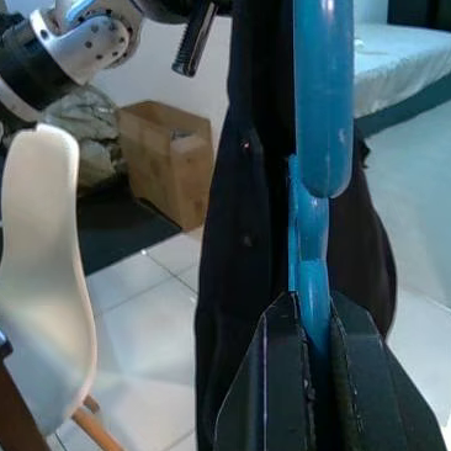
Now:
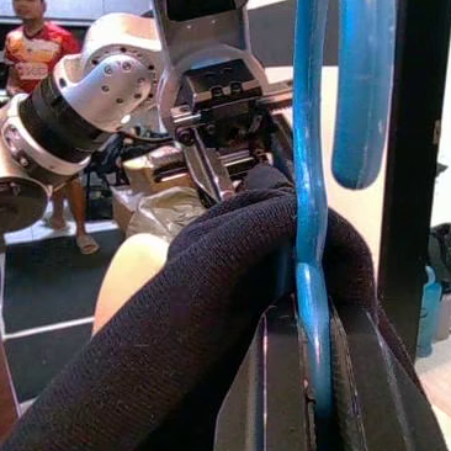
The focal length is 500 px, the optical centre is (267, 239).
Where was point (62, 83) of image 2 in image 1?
moved
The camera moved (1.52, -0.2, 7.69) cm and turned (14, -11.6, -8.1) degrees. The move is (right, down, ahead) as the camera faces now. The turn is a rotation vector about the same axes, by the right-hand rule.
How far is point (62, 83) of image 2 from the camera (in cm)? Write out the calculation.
Match in image 1: it moved, so can't triangulate
Depth by eye ≈ 33.2 cm
